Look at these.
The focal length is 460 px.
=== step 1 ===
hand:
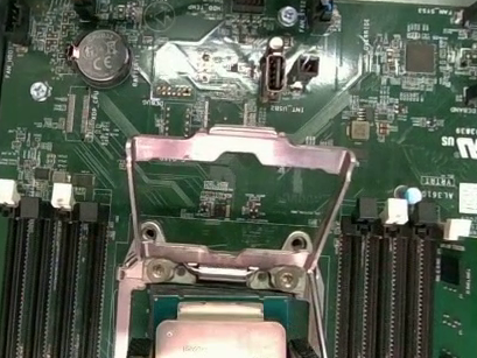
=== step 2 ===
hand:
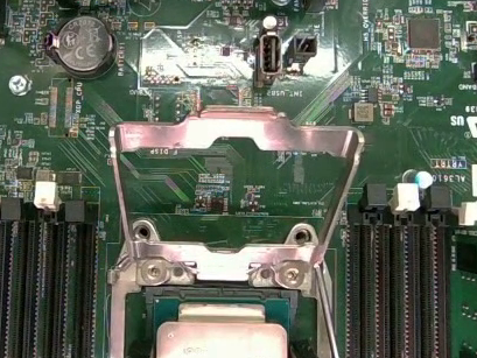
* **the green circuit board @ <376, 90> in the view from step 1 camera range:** 183 millimeters
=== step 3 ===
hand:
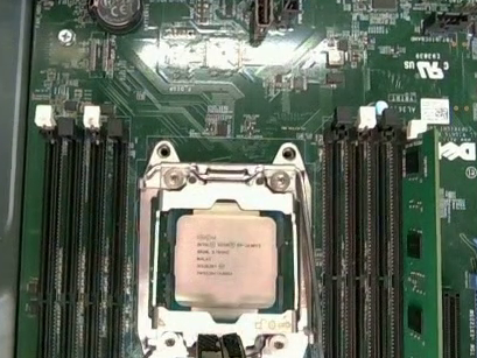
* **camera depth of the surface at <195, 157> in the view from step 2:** 162 millimeters
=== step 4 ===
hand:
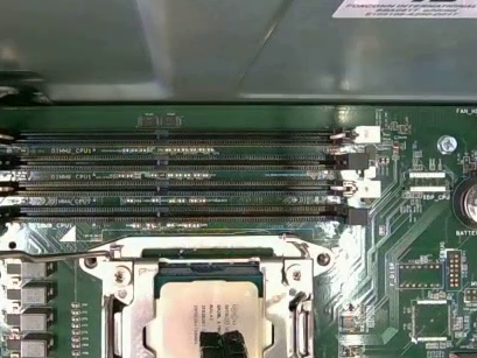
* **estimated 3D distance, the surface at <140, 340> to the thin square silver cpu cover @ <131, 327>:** 5 millimeters
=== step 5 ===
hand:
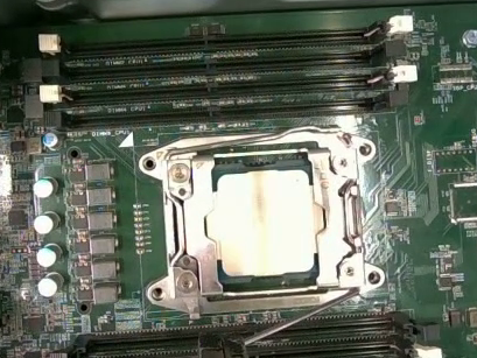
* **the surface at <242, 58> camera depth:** 199 millimeters
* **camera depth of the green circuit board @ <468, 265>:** 215 millimeters
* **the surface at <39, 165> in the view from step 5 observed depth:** 190 millimeters
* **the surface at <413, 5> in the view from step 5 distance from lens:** 214 millimeters
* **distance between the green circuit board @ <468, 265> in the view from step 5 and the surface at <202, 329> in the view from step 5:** 120 millimeters
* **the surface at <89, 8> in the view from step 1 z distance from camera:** 170 millimeters
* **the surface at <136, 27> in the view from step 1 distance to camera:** 176 millimeters
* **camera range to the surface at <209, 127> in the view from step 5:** 198 millimeters
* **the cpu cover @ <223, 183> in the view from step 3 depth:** 201 millimeters
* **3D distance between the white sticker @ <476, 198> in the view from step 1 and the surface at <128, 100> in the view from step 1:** 137 millimeters
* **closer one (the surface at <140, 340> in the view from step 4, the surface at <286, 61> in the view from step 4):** The surface at <286, 61> in the view from step 4
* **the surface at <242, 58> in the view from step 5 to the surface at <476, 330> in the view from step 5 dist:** 158 millimeters
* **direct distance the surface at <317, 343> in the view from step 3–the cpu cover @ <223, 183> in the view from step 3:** 80 millimeters
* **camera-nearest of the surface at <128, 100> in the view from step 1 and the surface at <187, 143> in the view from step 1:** The surface at <187, 143> in the view from step 1
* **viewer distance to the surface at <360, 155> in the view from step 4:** 177 millimeters
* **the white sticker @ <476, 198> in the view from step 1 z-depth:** 184 millimeters
